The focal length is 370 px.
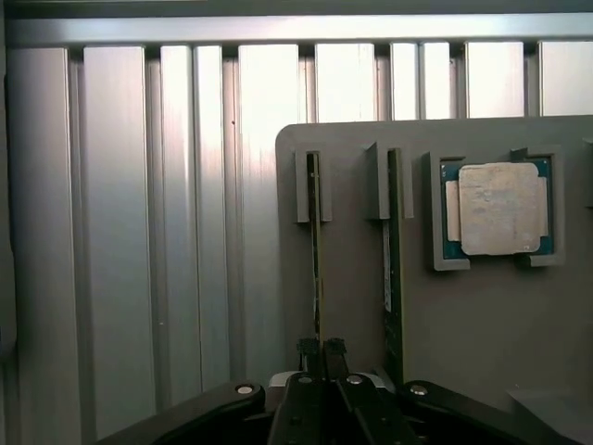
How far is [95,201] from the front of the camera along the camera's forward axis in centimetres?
18.8

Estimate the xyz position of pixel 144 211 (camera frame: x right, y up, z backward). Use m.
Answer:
(-0.078, 0.008, -0.188)

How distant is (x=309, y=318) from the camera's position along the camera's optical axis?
0.185 m

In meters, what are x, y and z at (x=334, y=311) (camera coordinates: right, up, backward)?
(0.019, -0.042, -0.183)

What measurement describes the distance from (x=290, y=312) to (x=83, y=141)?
13.9 centimetres

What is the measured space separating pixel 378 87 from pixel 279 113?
0.054m

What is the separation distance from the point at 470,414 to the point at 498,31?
194 millimetres

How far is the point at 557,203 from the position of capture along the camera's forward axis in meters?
0.172

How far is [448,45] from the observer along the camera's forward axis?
0.192m

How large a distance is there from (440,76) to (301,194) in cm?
10.0

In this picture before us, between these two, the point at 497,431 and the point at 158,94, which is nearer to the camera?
the point at 497,431

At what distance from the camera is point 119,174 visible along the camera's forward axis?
188 mm

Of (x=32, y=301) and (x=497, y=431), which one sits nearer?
(x=497, y=431)

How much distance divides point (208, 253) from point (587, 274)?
7.73 inches

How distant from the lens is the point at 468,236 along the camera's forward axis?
0.171m

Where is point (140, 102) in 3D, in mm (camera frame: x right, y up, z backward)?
(-80, 65, -188)

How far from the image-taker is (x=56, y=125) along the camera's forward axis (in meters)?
0.187

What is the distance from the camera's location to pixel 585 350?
7.36 inches

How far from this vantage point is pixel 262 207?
18.8 centimetres

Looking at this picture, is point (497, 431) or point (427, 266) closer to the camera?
point (497, 431)

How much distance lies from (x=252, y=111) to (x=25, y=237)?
0.441ft
